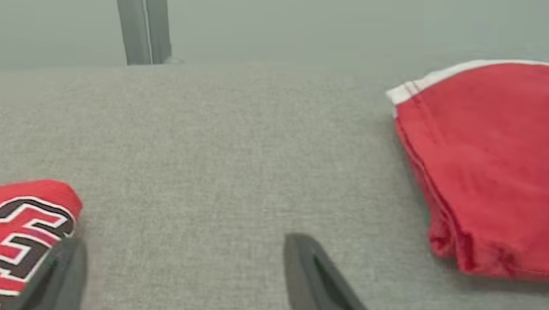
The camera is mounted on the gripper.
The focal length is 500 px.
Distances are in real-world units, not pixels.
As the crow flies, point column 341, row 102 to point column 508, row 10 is 0.50 m.
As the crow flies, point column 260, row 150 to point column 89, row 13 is 0.53 m.
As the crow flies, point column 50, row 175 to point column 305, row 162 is 0.16 m.
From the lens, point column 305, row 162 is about 0.32 m away.
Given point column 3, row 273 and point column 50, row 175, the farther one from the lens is point column 50, row 175.
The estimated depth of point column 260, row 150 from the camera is 0.33 m.
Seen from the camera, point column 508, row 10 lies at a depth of 0.79 m.
